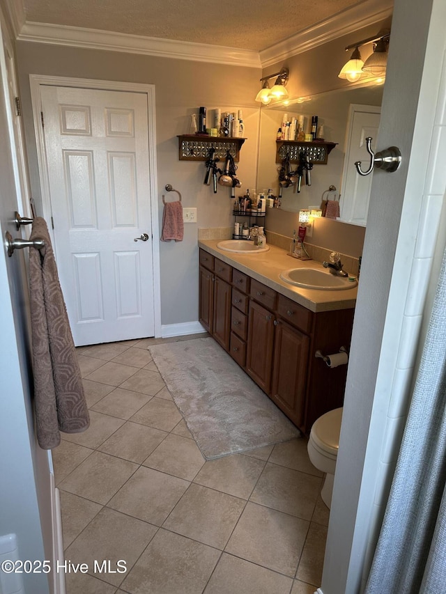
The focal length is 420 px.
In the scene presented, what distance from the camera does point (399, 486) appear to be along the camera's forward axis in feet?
3.59

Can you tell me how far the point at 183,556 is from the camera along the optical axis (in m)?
1.72

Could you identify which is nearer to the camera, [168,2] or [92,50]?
[168,2]

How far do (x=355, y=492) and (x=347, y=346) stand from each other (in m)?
1.12

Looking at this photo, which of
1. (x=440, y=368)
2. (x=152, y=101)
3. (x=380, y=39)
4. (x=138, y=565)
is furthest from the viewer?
(x=152, y=101)

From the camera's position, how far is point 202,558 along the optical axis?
5.64 ft

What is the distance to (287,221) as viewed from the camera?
3.42 m

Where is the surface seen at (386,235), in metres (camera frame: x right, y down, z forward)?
(0.41, -0.16, 1.07)

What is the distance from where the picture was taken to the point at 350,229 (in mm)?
2648

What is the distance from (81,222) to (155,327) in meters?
1.12

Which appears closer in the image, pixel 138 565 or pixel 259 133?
pixel 138 565

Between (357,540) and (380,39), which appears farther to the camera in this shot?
(380,39)

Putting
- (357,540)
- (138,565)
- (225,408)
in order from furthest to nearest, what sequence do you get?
(225,408), (138,565), (357,540)

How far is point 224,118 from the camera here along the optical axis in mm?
3426

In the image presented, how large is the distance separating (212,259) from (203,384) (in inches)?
41.1

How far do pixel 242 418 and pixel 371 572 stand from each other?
57.3 inches

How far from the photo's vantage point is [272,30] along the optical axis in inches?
113

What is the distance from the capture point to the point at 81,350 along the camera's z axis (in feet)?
11.7

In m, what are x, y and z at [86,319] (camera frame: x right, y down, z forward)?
(-1.16, 0.19, 3.58)

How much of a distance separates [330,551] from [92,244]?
277 cm

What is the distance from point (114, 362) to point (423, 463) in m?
2.68

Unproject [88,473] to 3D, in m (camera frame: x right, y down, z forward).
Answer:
(-0.69, 0.91, 2.16)

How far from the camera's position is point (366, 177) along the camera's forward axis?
8.22 ft
